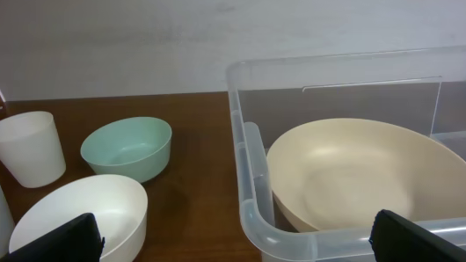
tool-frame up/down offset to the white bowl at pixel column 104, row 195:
Down 13.5 cm
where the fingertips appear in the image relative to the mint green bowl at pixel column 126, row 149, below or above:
Below
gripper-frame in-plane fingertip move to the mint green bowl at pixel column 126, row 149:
Left 17.2 cm and down 14.8 cm
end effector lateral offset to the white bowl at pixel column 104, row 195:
Left 15.0 cm
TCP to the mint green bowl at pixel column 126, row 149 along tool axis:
30.1 cm
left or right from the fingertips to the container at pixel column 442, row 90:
Right
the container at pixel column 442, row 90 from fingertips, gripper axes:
Right 27.8 cm, down 5.3 cm and forward 30.0 cm
